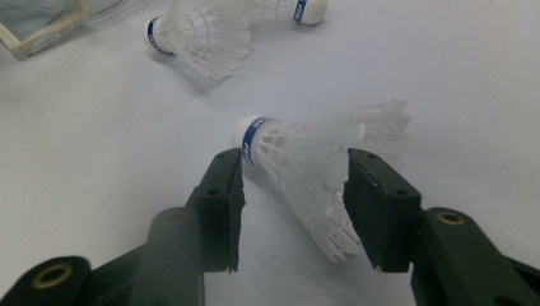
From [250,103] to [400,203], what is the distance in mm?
126

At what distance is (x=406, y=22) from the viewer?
8.34 inches

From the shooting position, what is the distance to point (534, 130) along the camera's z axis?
145 mm

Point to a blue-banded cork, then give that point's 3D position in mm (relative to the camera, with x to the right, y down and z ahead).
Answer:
[251, 137], at (-8, -7, 124)

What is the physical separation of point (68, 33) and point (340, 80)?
9.96 inches

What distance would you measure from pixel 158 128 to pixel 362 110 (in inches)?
4.91

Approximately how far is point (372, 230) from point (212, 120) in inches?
4.81

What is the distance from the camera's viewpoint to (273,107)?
0.174 m

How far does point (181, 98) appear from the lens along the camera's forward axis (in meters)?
0.188

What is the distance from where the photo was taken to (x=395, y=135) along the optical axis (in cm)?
14.6

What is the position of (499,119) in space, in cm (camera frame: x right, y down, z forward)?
(12.7, -1.8, 15.1)

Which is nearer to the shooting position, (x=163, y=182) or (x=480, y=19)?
(x=163, y=182)

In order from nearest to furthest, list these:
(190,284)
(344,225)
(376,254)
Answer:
(190,284), (376,254), (344,225)

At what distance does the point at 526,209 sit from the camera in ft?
0.398

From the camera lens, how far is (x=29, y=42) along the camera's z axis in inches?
9.30

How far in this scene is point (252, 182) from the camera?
0.140 m

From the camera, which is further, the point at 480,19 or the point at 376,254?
the point at 480,19

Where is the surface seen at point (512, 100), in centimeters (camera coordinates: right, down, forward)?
(14.0, -3.0, 15.8)
